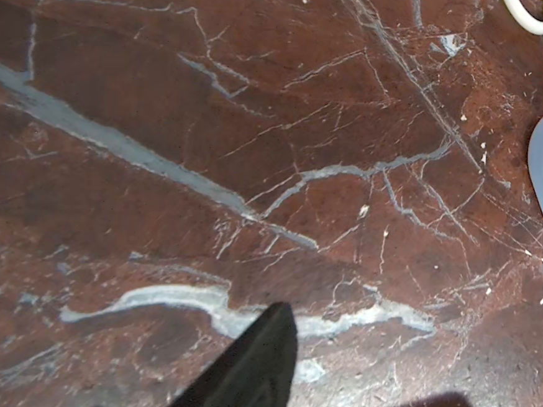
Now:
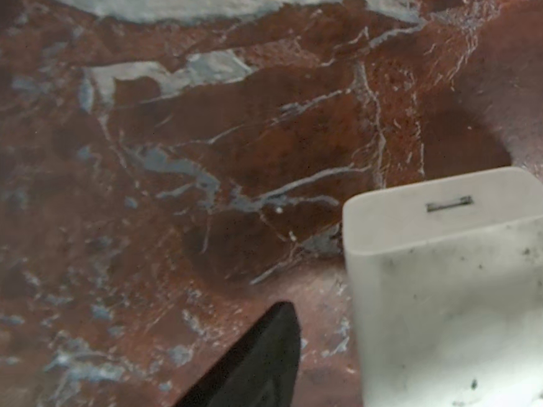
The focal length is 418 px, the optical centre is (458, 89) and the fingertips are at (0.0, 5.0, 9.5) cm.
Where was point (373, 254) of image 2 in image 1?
out of view
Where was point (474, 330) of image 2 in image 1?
out of view
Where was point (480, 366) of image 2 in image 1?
out of view
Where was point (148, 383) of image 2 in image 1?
out of view
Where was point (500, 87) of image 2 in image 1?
[481, 372]
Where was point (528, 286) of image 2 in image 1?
out of view
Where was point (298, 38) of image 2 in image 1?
[357, 347]
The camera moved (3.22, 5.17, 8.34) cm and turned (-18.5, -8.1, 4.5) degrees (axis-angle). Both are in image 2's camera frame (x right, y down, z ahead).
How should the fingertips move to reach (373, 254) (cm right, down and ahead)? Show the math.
Same point in image 1: out of view, so can't triangulate
Depth by eye ≈ 9.2 cm
Right of the camera ≈ -1.9 cm
Down from the camera ≈ 3.4 cm
From the fingertips = (right, down, depth) − fingertips = (-1.9, 3.4, 9.2) − (0.0, 5.0, 9.5) = (-1.9, -1.6, -0.3) cm
Would closing now pinch that exact spot? maybe
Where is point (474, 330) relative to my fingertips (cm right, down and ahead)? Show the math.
Same point in image 1: out of view, so can't triangulate
Depth by eye ≈ 10.1 cm
Right of the camera ≈ 0.4 cm
Down from the camera ≈ 5.5 cm
From the fingertips = (right, down, depth) − fingertips = (0.4, 5.5, 10.1) − (0.0, 5.0, 9.5) = (0.4, 0.5, 0.6) cm
Would closing now pinch that exact spot? yes
